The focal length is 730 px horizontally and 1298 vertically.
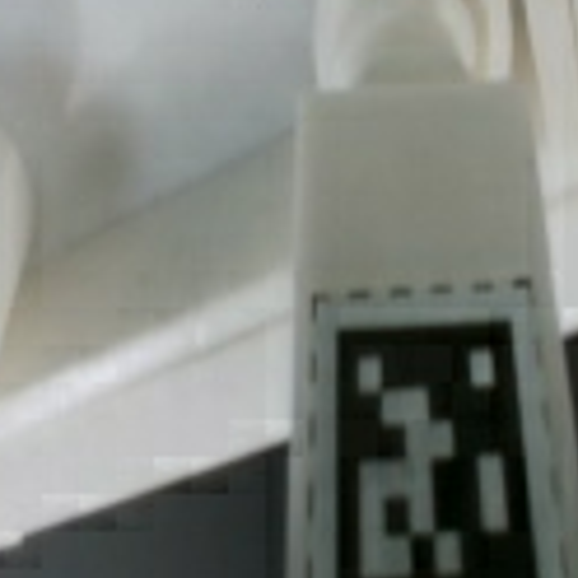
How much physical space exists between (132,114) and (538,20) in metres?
0.094

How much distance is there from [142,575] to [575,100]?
185mm

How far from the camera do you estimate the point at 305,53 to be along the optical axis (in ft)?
0.522

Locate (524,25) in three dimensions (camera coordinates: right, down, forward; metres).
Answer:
(0.041, -0.026, 0.125)

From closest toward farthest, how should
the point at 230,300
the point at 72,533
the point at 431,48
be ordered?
the point at 431,48, the point at 230,300, the point at 72,533

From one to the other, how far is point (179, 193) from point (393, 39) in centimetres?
9.3

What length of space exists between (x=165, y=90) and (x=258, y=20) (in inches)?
0.97

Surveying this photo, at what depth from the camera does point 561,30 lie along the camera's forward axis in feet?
0.387

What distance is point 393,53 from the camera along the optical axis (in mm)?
97

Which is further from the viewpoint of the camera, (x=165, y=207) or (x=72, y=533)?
(x=72, y=533)

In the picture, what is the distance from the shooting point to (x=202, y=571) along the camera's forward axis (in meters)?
0.255

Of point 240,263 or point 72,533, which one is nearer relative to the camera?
point 240,263

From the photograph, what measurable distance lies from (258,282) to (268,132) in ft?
0.078

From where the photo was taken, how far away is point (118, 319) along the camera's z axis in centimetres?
17.4

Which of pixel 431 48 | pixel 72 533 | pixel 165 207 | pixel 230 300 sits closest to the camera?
pixel 431 48

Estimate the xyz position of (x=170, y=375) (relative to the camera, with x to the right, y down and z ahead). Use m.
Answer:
(-0.027, 0.011, 0.172)

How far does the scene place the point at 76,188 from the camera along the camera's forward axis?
0.185 metres

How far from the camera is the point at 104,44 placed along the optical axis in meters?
0.166

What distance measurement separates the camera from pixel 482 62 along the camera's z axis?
0.120m

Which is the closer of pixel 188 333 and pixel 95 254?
pixel 188 333

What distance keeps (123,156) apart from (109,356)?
2.7cm

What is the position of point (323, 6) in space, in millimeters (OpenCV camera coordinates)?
(5, -23, 106)

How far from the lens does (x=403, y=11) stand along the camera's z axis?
0.323ft
